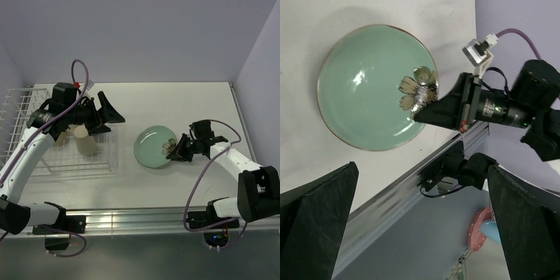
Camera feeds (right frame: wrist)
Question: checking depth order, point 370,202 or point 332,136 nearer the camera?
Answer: Going with point 332,136.

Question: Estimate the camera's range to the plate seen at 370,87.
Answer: It's about 38.4 cm away.

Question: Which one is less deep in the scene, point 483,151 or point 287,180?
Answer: Point 287,180 sits closer.

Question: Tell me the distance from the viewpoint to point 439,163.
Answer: 64.1 cm.

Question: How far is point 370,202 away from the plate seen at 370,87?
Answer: Straight line: 25.0 cm.

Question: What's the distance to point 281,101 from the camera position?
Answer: Looks like 33.4 cm.

